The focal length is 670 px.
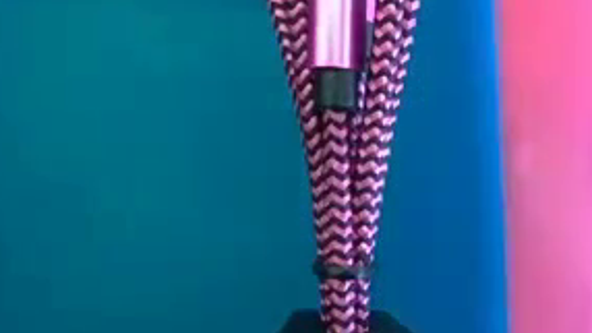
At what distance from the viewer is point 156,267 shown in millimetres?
169

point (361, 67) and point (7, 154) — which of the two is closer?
point (361, 67)

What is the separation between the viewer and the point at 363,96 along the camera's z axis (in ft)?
0.306

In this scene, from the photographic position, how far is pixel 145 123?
0.169 m

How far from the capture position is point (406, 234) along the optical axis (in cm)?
16.3

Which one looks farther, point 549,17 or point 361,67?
point 549,17

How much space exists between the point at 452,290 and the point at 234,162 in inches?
2.47

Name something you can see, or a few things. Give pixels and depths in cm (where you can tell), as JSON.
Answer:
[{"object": "small dark tie", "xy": [334, 267]}, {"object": "teal bin", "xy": [63, 156], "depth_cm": 16.5}, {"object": "magenta braided USB cable", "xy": [334, 156]}]

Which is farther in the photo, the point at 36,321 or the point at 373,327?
the point at 36,321

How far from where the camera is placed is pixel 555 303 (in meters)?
0.174

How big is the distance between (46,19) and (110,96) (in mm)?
24

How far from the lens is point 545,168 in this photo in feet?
0.579

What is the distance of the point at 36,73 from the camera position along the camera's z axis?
164mm

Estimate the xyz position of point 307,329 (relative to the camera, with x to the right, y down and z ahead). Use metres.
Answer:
(0.002, 0.024, 0.095)

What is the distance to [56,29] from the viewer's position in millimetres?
164

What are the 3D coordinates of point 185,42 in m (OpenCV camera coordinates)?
(-0.028, -0.031, 0.170)

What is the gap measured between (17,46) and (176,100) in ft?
0.132

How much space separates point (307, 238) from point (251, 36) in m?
0.054
